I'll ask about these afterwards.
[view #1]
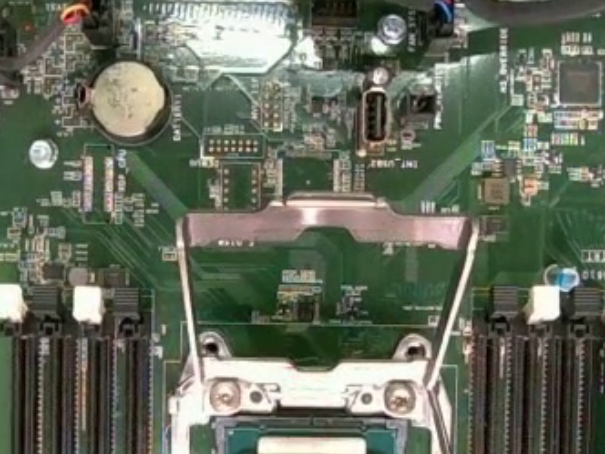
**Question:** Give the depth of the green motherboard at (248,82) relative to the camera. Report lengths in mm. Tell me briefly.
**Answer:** It's about 201 millimeters away.

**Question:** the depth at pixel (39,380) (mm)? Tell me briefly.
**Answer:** About 189 millimeters from the camera.

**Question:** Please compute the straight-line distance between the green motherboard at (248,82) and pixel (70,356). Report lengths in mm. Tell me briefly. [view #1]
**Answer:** Straight line: 88 millimeters.

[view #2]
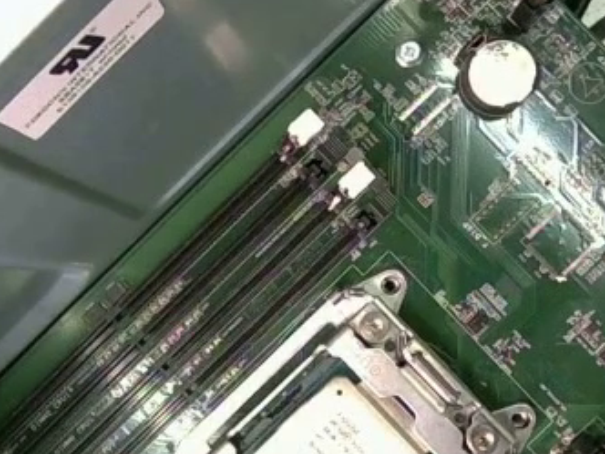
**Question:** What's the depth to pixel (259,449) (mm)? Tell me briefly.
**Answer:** Roughly 207 millimeters.

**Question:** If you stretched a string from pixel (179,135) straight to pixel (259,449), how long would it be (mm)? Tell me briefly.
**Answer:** Roughly 93 millimeters.

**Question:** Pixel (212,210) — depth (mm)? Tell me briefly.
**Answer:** Estimated at 219 millimeters.

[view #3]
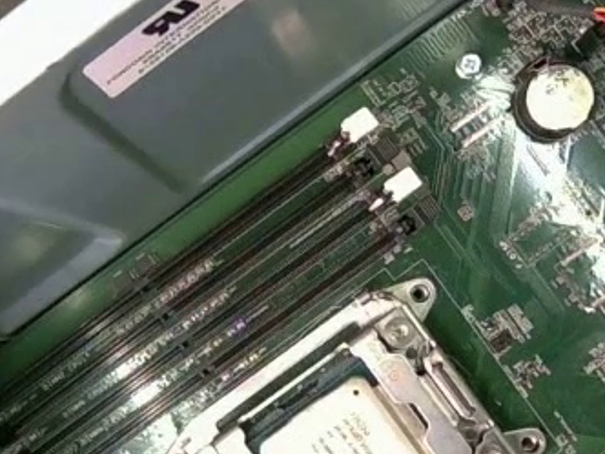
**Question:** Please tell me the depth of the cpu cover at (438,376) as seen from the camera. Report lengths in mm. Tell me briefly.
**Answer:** Depth: 209 millimeters.

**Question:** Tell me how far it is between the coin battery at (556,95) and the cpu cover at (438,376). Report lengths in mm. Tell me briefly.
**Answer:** About 89 millimeters.

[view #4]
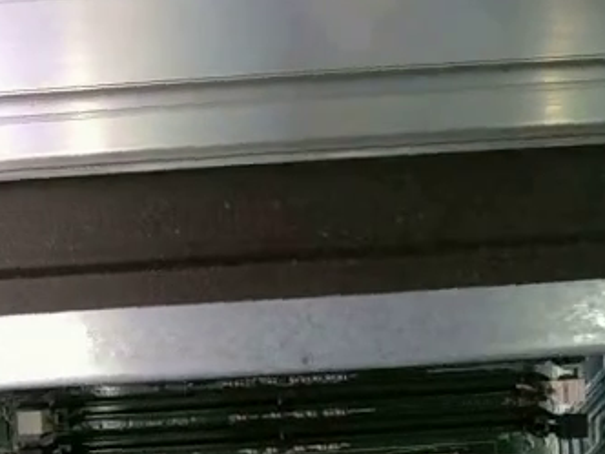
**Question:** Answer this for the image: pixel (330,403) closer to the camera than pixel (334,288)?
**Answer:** No.

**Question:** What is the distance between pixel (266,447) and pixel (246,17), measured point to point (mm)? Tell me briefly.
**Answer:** That's roughly 133 millimeters.

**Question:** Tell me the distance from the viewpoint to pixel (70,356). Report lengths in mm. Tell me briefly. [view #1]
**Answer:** Looks like 189 millimeters.

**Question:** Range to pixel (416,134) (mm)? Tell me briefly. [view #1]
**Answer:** I'd estimate 201 millimeters.

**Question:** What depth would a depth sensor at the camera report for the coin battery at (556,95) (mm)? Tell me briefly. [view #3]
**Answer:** The depth is 217 millimeters.

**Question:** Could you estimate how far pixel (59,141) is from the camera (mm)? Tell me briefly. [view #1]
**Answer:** About 198 millimeters.

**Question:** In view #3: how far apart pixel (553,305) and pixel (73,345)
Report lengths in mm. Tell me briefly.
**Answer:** Estimated: 145 millimeters.

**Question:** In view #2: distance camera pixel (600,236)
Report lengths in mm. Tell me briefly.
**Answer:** Estimated at 219 millimeters.

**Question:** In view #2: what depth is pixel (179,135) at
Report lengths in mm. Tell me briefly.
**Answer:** 181 millimeters from the camera.

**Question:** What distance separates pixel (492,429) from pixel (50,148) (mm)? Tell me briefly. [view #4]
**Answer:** Approximately 160 millimeters.

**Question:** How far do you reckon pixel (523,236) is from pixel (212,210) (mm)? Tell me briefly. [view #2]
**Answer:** The distance is about 94 millimeters.

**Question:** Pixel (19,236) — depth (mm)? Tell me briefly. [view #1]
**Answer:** Pixel (19,236) sits about 195 millimeters away.

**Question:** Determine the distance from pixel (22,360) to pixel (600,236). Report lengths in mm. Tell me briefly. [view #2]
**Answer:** It comes to 179 millimeters.

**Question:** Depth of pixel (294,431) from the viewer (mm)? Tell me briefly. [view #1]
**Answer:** Its depth is about 189 millimeters.

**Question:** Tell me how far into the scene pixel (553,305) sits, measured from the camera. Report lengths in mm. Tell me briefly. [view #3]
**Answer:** The depth is 217 millimeters.

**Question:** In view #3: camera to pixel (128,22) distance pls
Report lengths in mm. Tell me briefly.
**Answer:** Maybe 101 millimeters.

